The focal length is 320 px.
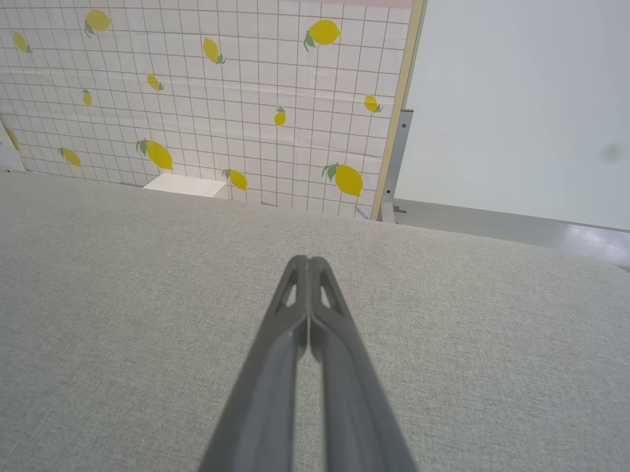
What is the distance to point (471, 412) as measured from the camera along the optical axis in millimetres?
228

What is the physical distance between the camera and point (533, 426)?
22.5 centimetres

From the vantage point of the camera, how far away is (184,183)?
0.974 m

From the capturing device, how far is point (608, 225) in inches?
42.48

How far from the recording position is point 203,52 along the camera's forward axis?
2.622 ft

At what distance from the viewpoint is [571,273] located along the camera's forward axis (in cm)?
39.2

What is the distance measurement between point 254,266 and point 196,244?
78mm

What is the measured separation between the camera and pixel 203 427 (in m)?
0.203

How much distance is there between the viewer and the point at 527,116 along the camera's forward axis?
937 mm

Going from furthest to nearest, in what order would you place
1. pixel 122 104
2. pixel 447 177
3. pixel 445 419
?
pixel 447 177, pixel 122 104, pixel 445 419

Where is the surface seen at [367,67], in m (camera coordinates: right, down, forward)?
(0.125, -0.399, 0.769)

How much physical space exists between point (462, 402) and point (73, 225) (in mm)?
435

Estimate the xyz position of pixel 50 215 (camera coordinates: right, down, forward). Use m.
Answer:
(-0.333, -0.026, 0.382)

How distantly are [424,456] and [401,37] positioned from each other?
79.4 centimetres

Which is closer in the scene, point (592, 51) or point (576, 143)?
point (592, 51)

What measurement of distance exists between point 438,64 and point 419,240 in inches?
27.90

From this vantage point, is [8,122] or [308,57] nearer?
[308,57]

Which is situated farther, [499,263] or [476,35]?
[476,35]

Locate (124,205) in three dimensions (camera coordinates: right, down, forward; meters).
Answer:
(-0.257, -0.041, 0.422)

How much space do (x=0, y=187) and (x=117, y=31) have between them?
57.5 centimetres

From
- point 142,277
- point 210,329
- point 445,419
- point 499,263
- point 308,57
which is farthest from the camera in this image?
point 308,57

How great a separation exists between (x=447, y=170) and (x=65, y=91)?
1.202 meters

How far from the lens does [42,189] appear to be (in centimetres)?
44.9
